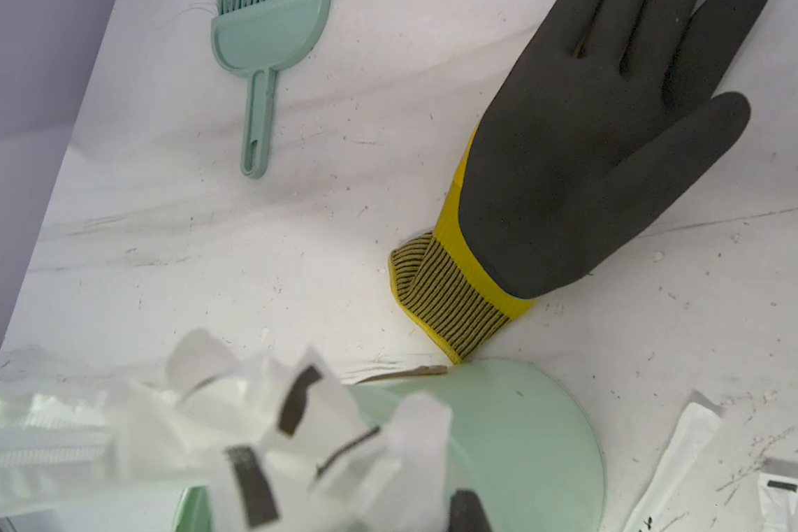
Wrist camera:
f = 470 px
For the black-and-yellow glove to come early in a sideways sweep across the picture, which side should the sweep start on, left or right?
1: left 2: right
Answer: 2
Relative to the black-and-yellow glove, is a rightward gripper move in the camera view a move away from or toward it?
1: toward 2: away from
Answer: 1
